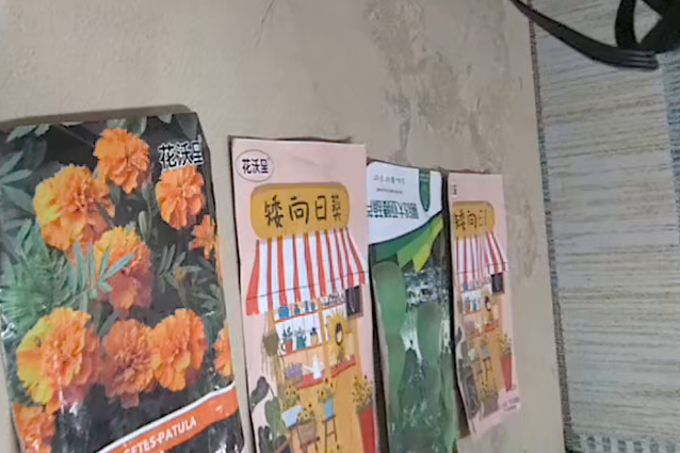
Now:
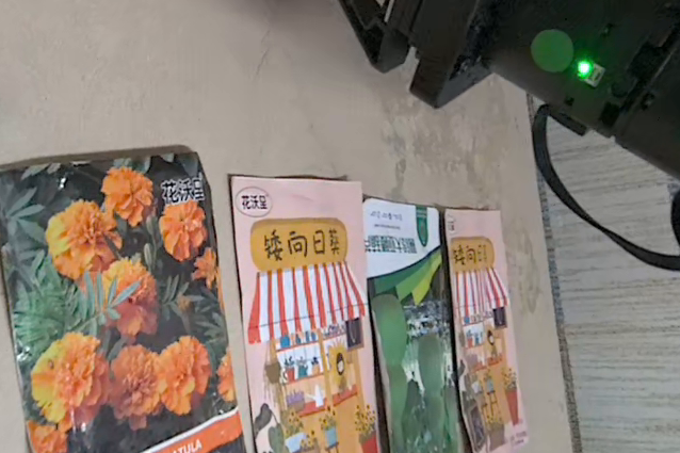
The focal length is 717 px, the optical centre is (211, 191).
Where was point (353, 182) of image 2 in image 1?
[356, 145]
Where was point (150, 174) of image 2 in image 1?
[146, 136]
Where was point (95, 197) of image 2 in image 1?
[87, 162]
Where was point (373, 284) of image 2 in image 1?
[374, 250]
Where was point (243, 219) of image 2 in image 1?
[243, 184]
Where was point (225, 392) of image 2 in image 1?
[221, 367]
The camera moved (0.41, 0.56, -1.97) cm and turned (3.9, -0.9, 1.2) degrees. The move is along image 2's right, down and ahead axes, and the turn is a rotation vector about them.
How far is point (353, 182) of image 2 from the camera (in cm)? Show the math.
Same point in image 1: (356, 145)
Lens distortion: small
With the camera's turn undone = (356, 145) rotated by (-3.9, 0.9, -1.2) degrees = (367, 191)
Shift in x = 367 - 353 = 14 px
Pixels from centre = 367 - 211 = 156 px
Depth = (focal length * move right - pixels from centre * move ahead) / shift = (717 * 0.41 - 156 * (-1.97)) / 14 = (293.97 - (-307.32)) / 14 = 601.29 / 14 = 42.9 cm
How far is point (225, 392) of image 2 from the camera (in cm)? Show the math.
Same point in image 1: (221, 367)
Lens distortion: small, but non-square pixels can throw off triangulation
Depth: about 30.7 cm
